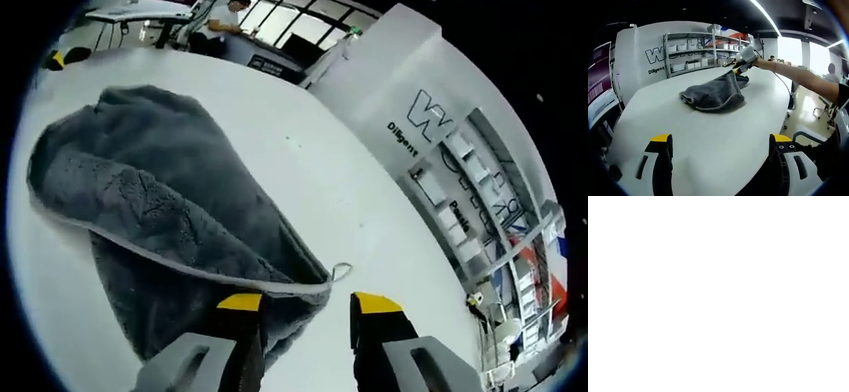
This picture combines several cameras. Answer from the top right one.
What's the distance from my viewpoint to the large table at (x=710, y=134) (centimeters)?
17.4 cm
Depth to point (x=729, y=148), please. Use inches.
5.5 in
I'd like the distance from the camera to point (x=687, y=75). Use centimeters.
94.7 cm
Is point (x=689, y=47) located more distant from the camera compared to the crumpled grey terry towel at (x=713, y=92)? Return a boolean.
true
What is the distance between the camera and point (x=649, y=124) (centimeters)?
19.4 cm
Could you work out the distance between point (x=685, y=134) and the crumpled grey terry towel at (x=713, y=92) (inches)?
7.4 in
